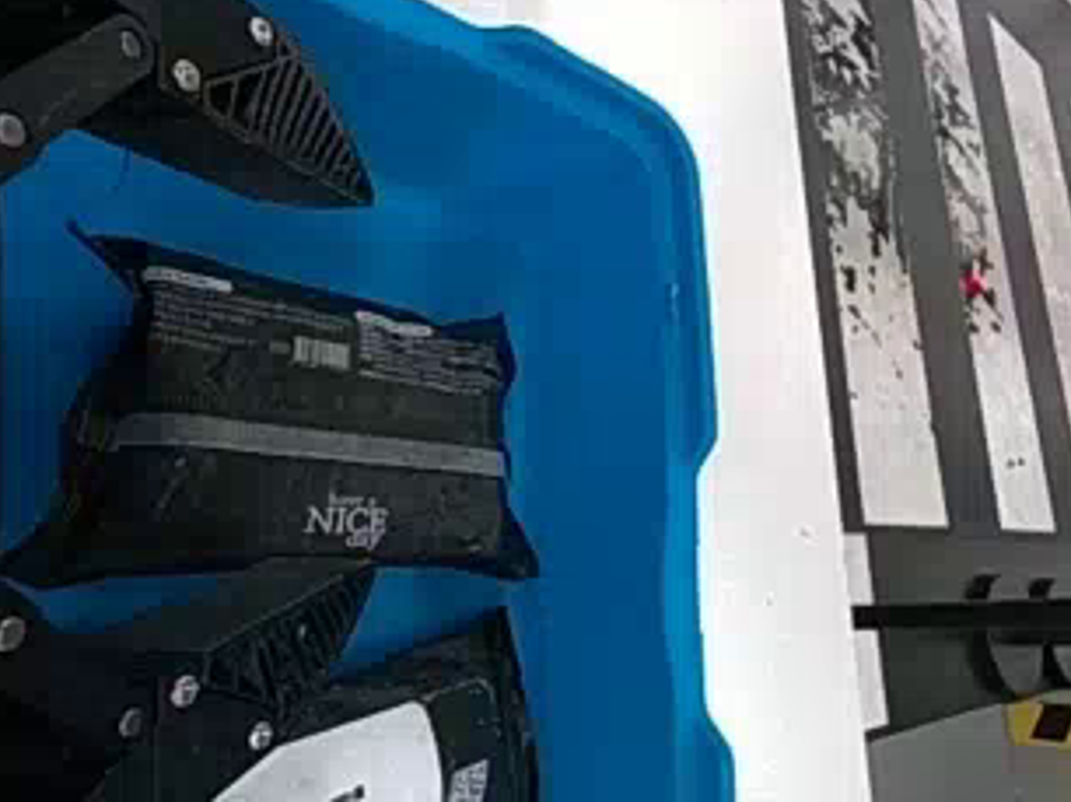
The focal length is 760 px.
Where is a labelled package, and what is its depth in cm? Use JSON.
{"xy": [285, 425], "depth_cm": 19.6}
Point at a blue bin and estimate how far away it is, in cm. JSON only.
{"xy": [533, 218], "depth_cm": 27.6}
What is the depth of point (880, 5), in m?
2.52
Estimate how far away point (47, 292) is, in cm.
19.1
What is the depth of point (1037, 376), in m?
2.67
